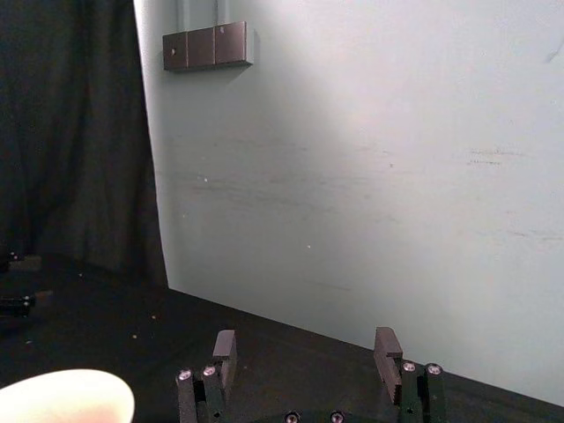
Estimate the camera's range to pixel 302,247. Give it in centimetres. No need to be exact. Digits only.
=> 85
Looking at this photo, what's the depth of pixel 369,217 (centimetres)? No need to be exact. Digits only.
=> 76
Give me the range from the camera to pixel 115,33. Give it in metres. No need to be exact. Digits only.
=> 0.90
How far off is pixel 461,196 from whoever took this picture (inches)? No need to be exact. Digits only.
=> 26
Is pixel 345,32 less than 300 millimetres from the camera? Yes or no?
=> no
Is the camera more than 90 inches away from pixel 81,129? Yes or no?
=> no
